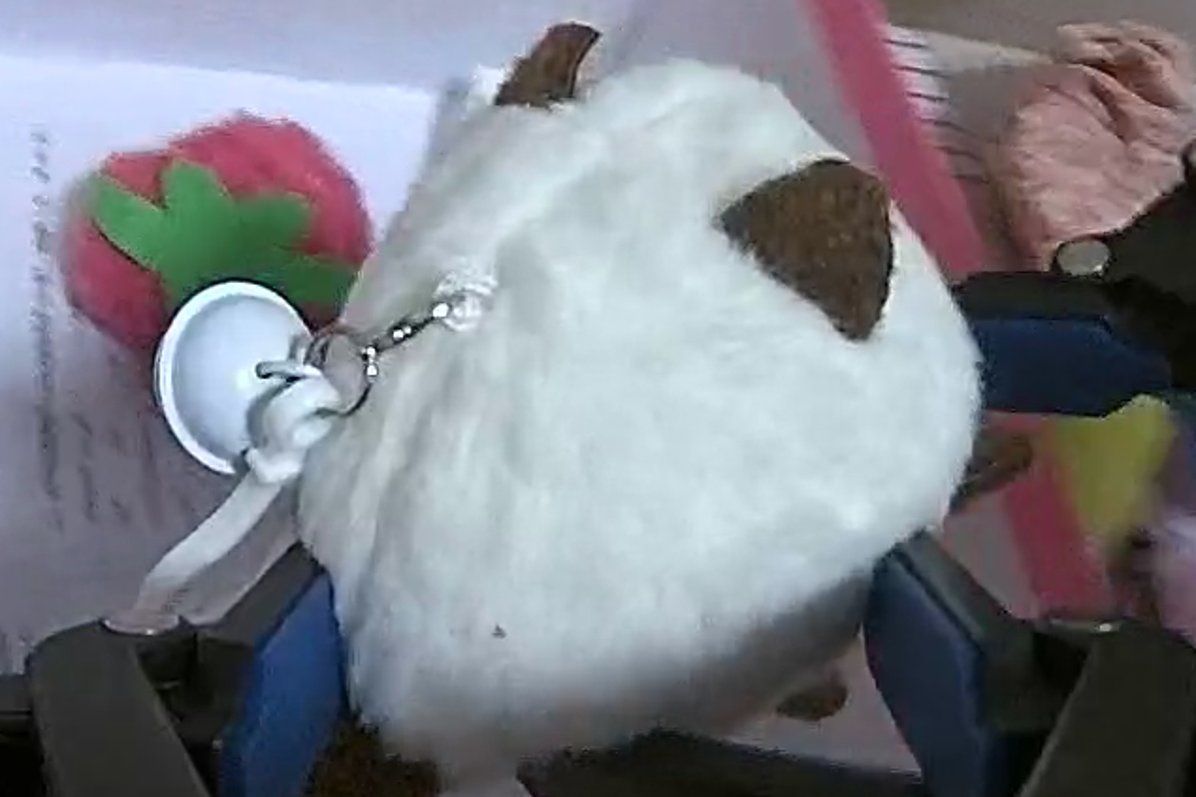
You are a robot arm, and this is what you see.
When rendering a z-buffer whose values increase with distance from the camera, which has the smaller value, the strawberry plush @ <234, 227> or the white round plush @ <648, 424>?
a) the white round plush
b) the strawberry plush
a
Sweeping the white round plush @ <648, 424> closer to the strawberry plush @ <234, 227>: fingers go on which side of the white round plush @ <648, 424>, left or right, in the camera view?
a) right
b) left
a
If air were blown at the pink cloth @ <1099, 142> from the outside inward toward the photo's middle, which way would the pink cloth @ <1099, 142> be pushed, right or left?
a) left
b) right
a
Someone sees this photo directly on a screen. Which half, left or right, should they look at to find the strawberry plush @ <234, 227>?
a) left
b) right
a
